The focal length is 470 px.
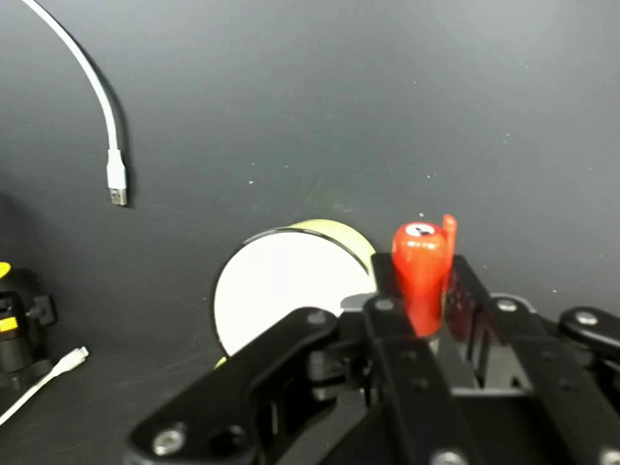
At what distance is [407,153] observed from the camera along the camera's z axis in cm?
31.6

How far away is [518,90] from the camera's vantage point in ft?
0.97

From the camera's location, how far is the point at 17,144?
377 mm

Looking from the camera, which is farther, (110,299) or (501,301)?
(110,299)

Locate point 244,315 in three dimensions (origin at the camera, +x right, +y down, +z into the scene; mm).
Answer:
(-36, 46, 264)

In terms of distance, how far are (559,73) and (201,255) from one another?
274 mm

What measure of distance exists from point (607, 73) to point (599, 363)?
0.24 metres

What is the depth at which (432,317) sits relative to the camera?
0.16m

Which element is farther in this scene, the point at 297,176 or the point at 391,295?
the point at 297,176

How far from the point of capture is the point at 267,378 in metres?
0.10

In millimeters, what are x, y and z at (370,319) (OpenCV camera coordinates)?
(16, 22, 121)

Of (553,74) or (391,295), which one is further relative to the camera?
(553,74)

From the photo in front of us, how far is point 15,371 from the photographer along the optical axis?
374 millimetres

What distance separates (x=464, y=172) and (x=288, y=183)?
0.12m

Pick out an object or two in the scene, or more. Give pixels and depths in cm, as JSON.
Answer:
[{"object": "mug", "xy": [290, 285], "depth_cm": 25.6}]

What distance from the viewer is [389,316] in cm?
12.3

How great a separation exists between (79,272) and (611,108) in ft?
1.30

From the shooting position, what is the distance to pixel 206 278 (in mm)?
362
